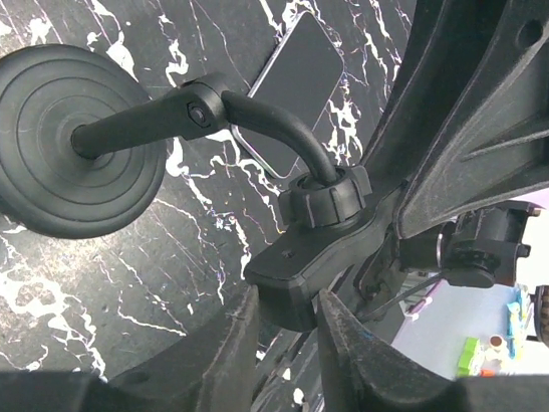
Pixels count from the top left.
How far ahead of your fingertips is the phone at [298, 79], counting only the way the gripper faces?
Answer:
I'd say 11.4 inches.
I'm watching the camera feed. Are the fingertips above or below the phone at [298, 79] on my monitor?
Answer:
In the 2D image, the fingertips are below the phone at [298, 79].
